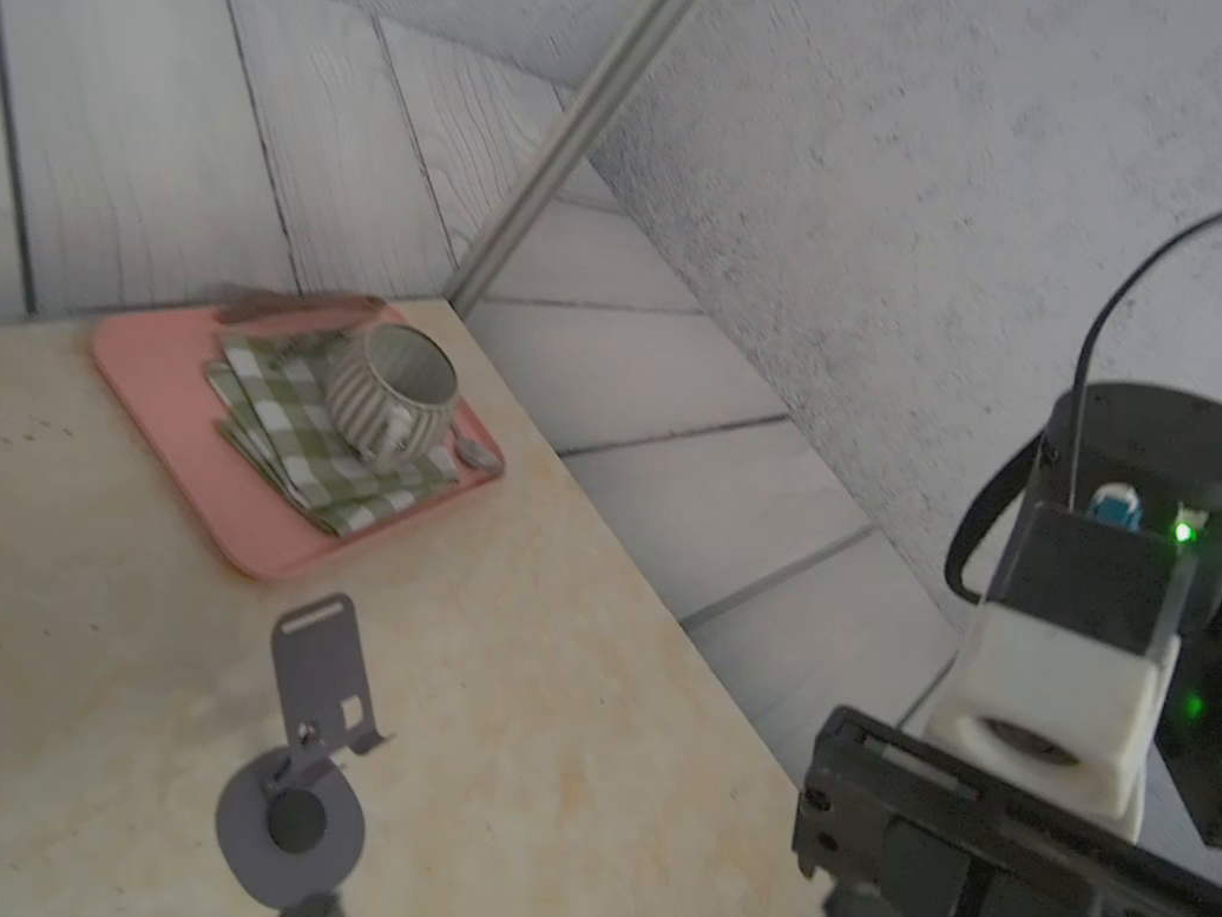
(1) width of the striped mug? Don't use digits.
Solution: eleven centimetres
